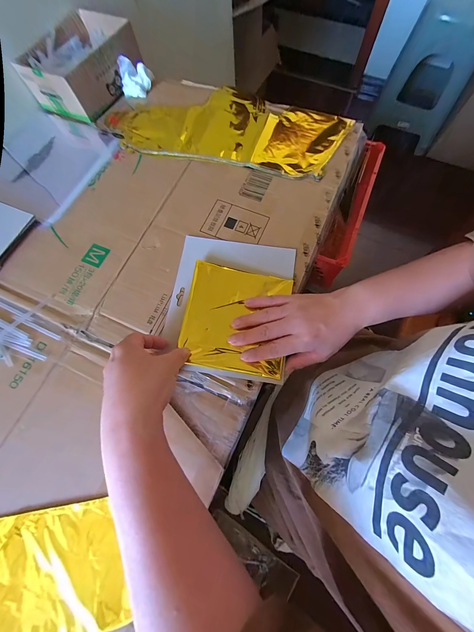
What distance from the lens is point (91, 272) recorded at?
36.0 centimetres

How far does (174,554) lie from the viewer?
0.160m

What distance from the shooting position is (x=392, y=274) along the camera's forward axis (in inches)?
12.09

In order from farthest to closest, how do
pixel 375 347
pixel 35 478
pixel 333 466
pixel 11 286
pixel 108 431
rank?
pixel 375 347, pixel 11 286, pixel 35 478, pixel 333 466, pixel 108 431

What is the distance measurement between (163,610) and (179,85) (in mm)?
729

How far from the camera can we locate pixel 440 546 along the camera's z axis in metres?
0.129

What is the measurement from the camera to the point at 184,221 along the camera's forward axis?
0.375 m

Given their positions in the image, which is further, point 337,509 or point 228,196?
point 228,196

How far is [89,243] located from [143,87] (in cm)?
35.3

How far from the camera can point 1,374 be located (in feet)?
1.057

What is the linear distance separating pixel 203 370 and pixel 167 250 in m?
0.184

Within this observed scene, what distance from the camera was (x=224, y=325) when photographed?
0.328m

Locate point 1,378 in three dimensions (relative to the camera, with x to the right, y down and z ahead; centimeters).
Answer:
(-30.5, 8.0, 32.1)

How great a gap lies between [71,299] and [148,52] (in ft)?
2.761

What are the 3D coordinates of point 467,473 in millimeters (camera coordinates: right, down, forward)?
(137, 94, 145)

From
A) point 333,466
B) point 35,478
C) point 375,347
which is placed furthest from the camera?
point 375,347

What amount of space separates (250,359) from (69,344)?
0.796ft

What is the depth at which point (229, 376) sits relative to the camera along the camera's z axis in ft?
1.013

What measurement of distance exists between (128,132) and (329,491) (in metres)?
0.609

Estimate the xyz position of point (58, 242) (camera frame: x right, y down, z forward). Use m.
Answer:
(-0.276, -0.114, 0.381)

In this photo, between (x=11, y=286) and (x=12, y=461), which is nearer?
(x=12, y=461)

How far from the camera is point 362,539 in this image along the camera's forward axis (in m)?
0.173

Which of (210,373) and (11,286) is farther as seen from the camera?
(11,286)
